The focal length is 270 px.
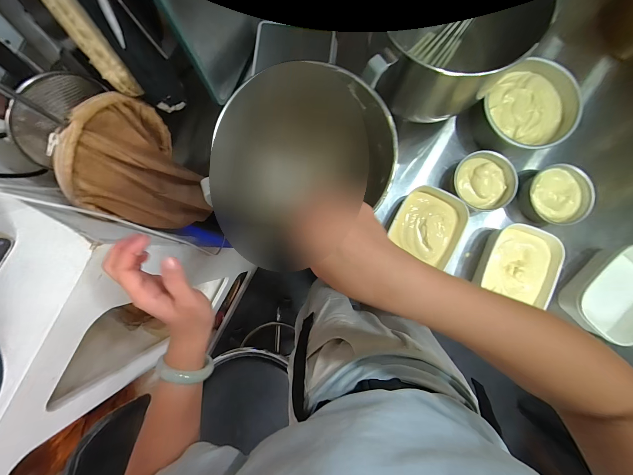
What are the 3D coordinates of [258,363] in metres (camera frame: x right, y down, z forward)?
(-0.164, 0.360, 0.776)

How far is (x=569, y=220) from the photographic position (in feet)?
1.694

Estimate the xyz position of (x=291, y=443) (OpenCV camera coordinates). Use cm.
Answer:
(-2.4, 20.0, 26.5)

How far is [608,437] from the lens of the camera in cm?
19.8

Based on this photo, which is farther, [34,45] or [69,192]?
[34,45]

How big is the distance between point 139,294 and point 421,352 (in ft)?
1.263

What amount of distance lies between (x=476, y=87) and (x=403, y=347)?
408 mm

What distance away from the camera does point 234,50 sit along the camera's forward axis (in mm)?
502

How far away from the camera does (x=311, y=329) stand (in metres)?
0.541

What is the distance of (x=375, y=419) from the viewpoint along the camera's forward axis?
0.260 meters

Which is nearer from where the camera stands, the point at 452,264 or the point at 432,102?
the point at 432,102

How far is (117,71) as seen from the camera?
0.344 meters

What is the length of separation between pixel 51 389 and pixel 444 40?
77.5 centimetres

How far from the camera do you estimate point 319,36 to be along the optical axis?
0.512 m

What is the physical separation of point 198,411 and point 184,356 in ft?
0.253

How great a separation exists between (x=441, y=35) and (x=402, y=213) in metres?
0.286

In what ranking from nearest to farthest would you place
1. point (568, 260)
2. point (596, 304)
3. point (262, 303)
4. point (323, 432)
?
point (323, 432), point (568, 260), point (596, 304), point (262, 303)

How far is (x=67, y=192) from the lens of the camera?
34.8 cm

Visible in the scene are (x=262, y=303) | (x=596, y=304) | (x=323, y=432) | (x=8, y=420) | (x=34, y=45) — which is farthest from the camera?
(x=262, y=303)

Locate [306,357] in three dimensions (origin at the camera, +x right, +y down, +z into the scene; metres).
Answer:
(-0.017, 0.208, 0.473)

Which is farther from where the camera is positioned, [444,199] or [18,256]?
[444,199]

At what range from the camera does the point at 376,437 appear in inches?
9.39
